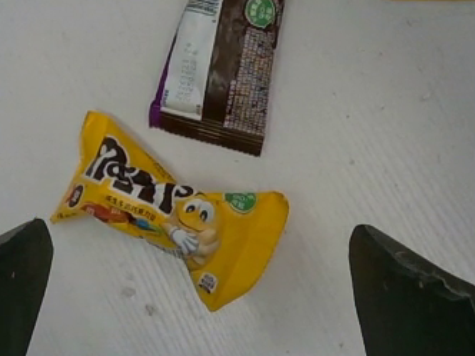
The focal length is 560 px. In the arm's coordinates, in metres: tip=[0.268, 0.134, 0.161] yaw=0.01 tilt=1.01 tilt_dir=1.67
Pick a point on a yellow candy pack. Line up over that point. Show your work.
Yellow candy pack: at (223, 235)
Where the gripper would land: (243, 240)
Error right in the image ≈ -0.009 m
Error up in the image ≈ 0.003 m
Image right, in the arm's axes = (cos(yaw), sin(yaw)) = (cos(0.01), sin(0.01)) = (1.000, 0.010)
Image up, in the arm's axes = (-sin(yaw), cos(yaw)) = (-0.010, 1.000)
Move = error right × image right + error up × image up = -0.009 × (1.000, 0.010) + 0.003 × (-0.010, 1.000) = (-0.009, 0.003) m
Target = tip + move = (0.268, 0.134) + (-0.009, 0.003) = (0.259, 0.137) m
Length of the move = √((-0.009)² + 0.003²) = 0.009 m
Lined up before moving (within 0.02 m)? 0.009 < 0.02, so yes
